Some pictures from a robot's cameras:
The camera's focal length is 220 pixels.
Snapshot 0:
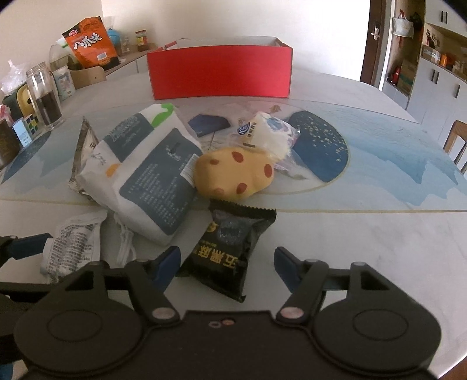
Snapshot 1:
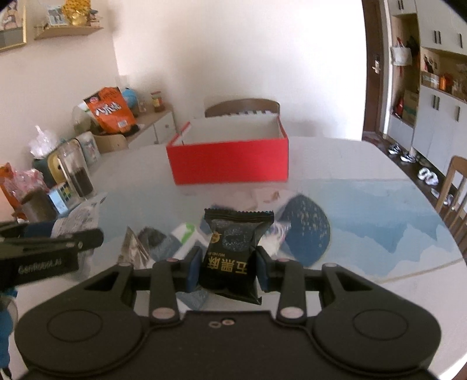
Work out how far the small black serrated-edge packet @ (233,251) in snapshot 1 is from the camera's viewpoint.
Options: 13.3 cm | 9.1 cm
13.3 cm
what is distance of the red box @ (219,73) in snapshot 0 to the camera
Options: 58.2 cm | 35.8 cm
35.8 cm
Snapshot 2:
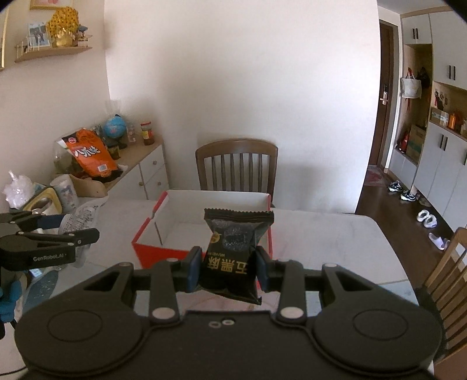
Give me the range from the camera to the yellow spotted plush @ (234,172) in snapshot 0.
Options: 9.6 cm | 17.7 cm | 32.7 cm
17.7 cm
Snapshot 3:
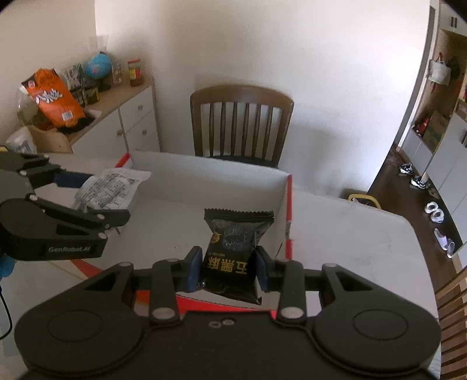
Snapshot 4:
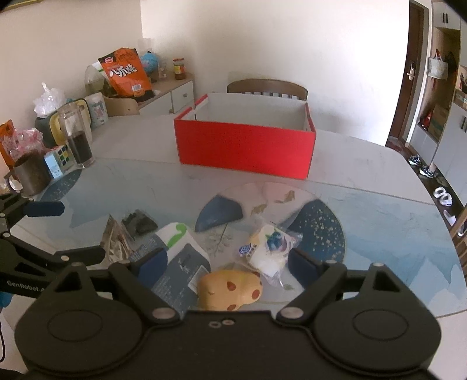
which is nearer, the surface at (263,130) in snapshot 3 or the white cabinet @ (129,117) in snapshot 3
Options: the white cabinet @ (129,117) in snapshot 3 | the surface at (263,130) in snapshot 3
the white cabinet @ (129,117) in snapshot 3
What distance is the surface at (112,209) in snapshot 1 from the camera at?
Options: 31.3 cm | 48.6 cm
48.6 cm
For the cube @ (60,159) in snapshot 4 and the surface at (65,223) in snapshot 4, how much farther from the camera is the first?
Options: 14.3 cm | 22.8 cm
14.3 cm
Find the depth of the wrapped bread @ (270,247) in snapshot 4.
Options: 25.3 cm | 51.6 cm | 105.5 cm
25.3 cm
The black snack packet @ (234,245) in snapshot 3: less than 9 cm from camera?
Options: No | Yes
No
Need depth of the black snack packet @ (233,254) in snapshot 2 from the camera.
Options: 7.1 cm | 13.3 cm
13.3 cm
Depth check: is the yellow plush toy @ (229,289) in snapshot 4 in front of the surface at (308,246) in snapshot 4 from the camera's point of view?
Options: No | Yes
Yes
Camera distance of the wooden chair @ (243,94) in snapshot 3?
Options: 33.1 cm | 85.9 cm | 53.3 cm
85.9 cm
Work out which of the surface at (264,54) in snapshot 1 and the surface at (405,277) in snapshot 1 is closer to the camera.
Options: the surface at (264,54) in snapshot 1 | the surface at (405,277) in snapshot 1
the surface at (405,277) in snapshot 1
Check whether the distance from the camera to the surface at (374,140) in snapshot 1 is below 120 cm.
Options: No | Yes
No
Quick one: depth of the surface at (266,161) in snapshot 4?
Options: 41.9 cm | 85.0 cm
41.9 cm
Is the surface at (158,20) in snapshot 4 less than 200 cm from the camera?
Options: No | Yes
Yes
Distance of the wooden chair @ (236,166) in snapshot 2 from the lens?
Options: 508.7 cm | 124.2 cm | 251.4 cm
124.2 cm
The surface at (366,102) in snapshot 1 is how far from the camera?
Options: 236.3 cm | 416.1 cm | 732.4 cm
236.3 cm
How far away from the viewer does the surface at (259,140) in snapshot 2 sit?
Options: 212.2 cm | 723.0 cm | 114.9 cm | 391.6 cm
114.9 cm
